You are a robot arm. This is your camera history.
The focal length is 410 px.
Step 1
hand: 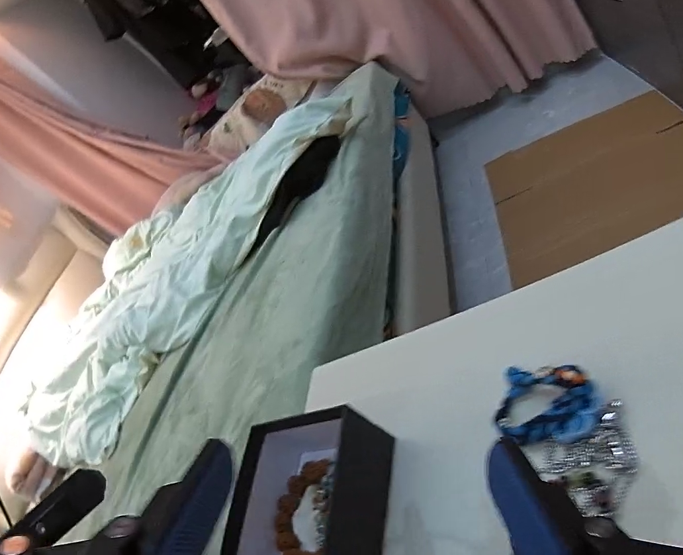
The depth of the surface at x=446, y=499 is 22.3 cm.
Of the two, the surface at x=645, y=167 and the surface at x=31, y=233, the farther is the surface at x=31, y=233.
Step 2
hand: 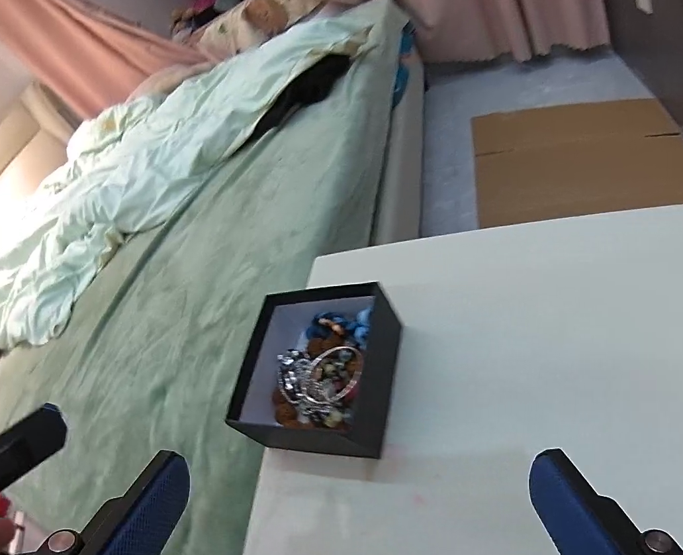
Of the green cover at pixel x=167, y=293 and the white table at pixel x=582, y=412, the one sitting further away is the green cover.
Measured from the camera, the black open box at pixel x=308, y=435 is 25.1 cm away.
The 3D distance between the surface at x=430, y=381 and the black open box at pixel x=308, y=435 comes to 9.9 cm.
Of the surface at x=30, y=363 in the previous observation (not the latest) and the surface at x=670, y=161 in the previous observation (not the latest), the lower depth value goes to the surface at x=670, y=161 in the previous observation (not the latest).
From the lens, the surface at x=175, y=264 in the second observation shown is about 59.0 cm away.
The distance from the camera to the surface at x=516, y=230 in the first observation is 98.5 cm.
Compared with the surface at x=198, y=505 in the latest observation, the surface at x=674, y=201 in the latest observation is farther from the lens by 43.0 cm.
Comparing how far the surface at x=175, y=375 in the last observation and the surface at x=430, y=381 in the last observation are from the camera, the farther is the surface at x=175, y=375 in the last observation.
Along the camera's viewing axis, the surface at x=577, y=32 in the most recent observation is 117.4 cm out.
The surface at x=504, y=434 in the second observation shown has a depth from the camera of 23.9 cm.
